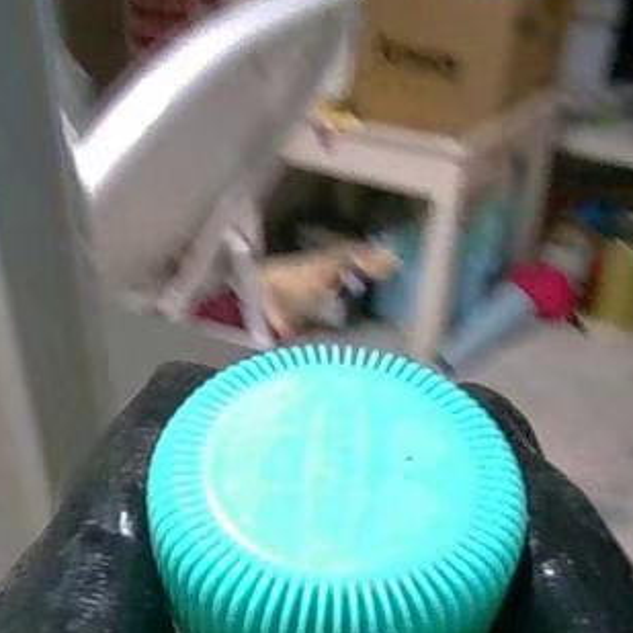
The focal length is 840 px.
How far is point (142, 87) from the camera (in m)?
0.36
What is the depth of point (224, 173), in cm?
55.6
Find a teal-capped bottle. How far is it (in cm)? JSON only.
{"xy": [336, 500], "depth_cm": 6.6}
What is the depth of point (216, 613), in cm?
6.4
